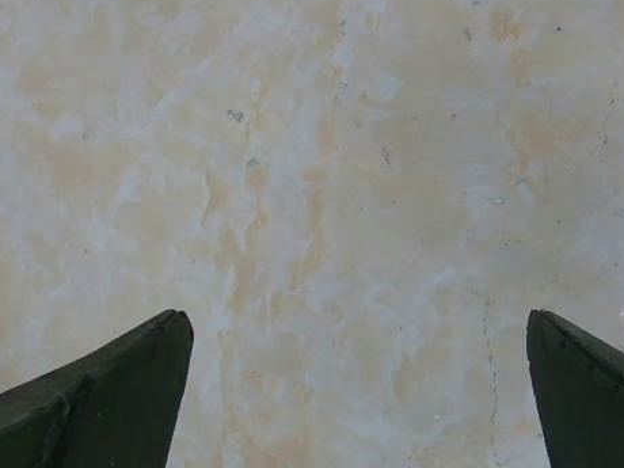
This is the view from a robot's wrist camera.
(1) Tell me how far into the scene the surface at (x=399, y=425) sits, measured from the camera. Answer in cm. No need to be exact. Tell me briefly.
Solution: In this image, the depth of the surface at (x=399, y=425) is roughly 25 cm.
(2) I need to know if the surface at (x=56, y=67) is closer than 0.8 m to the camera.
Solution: yes
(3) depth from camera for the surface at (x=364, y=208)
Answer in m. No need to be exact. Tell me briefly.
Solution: The surface at (x=364, y=208) lies at roughly 0.26 m from the camera.
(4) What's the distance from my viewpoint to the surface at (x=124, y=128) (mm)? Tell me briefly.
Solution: The surface at (x=124, y=128) sits 324 mm from the camera.
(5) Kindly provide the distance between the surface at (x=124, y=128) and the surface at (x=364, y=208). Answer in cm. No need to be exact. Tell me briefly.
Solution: Straight-line distance, the surface at (x=124, y=128) to the surface at (x=364, y=208): 15 cm.
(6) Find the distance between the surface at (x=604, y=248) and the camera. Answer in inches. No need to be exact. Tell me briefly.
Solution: The surface at (x=604, y=248) is at a depth of 9 in.
